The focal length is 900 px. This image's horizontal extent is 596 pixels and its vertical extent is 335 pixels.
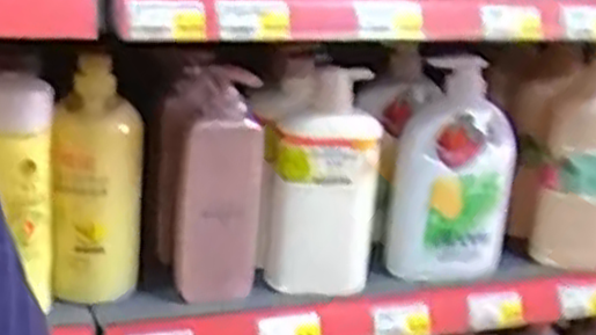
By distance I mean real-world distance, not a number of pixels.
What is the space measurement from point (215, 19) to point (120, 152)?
0.161 metres

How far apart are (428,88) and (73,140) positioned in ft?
1.396

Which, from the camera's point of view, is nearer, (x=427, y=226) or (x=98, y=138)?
(x=98, y=138)

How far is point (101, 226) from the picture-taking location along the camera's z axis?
2.637 ft

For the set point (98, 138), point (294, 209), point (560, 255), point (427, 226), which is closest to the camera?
point (98, 138)

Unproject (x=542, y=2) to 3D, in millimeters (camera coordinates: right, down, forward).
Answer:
(242, -163, 896)

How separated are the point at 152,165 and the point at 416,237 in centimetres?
30.8

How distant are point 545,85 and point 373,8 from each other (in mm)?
383

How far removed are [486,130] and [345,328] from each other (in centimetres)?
26.8

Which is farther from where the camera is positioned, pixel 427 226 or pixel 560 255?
pixel 560 255

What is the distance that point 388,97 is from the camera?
1.077 metres

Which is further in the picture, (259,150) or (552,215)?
(552,215)

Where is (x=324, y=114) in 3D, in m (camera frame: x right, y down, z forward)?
(0.025, -0.051, 0.852)

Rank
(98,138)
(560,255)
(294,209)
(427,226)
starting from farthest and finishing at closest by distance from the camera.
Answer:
(560,255), (427,226), (294,209), (98,138)

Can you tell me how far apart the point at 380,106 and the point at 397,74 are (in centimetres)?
4.4

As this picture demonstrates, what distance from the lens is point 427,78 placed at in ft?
3.328

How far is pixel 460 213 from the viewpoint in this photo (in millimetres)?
968

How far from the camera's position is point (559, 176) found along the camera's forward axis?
3.451ft

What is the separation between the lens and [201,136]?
832 millimetres

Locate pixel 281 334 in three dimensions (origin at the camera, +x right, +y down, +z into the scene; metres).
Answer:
(-0.015, 0.159, 0.856)

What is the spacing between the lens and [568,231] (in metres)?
1.083

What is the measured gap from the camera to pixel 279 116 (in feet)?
2.944

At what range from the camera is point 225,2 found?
29.62 inches
